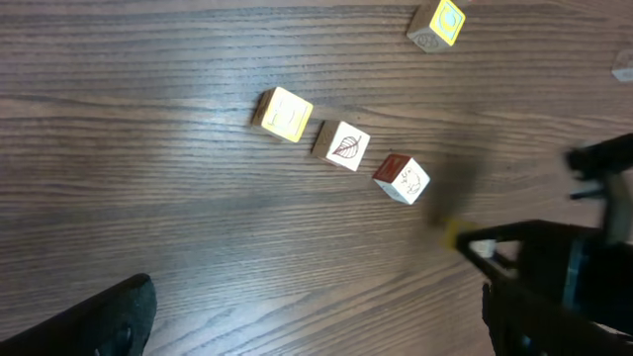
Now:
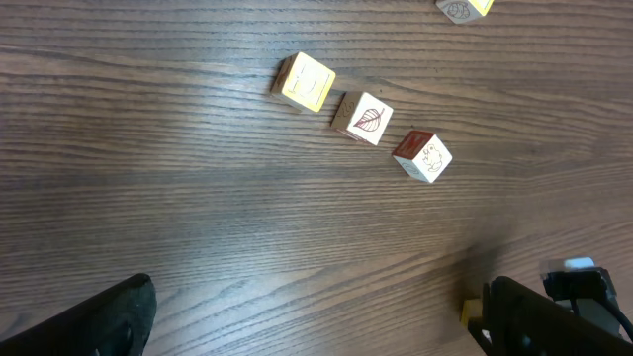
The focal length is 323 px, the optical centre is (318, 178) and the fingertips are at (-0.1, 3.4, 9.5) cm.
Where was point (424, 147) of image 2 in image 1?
[402, 170]
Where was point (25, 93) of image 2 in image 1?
[8, 135]
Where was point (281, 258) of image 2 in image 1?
[268, 285]
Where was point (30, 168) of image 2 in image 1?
[12, 208]
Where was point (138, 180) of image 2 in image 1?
[123, 215]
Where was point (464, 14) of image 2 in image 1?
[433, 44]
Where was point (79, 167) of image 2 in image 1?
[63, 205]
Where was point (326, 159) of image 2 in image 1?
[309, 186]
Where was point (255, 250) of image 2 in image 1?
[242, 278]
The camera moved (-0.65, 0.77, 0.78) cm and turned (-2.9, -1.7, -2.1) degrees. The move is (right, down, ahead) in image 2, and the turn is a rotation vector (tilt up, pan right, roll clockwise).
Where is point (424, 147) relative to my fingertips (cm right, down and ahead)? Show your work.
Match in image 1: (402, 170)
Lens distortion: small
Corrected for the turn = (402, 170) rotated by (2.9, 1.7, 2.1) degrees = (413, 157)
Shift in x = 413 - 424 = -11 px
Pixels from centre = 413 - 318 = 95 px
Depth = (focal length * move right - pixels from centre * move ahead) / shift = (323 * (-0.65) - 95 * 0.78) / (-11) = (-209.95 - 74.1) / (-11) = -284.05 / (-11) = 25.8 cm
Right of the camera = (x - centre x) * depth / focal length = (424 - 318) * 25.8 / 323 = 8.5 cm
Down from the camera = (y - centre y) * depth / focal length = (147 - 178) * 25.8 / 323 = -2.5 cm
Offset = (right, down, depth) - fingertips = (8.5, -2.5, 25.8) - (-0.1, 3.4, 9.5) = (8.6, -5.9, 16.3) cm
Would closing now pinch that exact spot? no
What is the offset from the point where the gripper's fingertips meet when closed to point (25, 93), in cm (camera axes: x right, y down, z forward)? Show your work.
Match in image 1: (8, 135)
Lens distortion: small
Corrected for the turn = (8, 135) rotated by (2.9, 1.7, 2.1) degrees = (25, 109)
Shift in y = 109 - 93 = 16 px
Pixels from centre = 109 - 178 = -69 px
Depth = (focal length * move down - pixels from centre * move ahead) / shift = (323 * 0.77 - (-69) * 0.78) / 16 = (248.71 - (-53.82)) / 16 = 302.53 / 16 = 18.9 cm
Right of the camera: about -17.4 cm
Down from the camera: about -5.1 cm
Offset = (right, down, depth) - fingertips = (-17.4, -5.1, 18.9) - (-0.1, 3.4, 9.5) = (-17.3, -8.5, 9.4) cm
Would closing now pinch that exact spot? no
